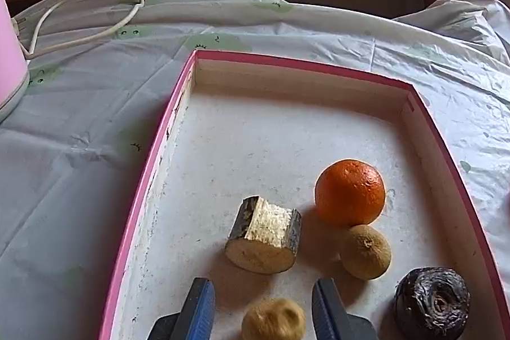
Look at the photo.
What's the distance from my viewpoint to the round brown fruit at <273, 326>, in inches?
5.2 inches
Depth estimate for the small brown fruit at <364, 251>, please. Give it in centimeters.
16.3 centimeters
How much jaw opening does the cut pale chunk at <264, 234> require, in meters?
0.031 meters
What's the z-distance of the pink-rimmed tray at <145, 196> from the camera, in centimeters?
17.1 centimeters
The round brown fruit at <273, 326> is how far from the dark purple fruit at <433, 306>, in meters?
0.079 meters
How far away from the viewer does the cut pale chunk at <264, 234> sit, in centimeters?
15.4 centimeters
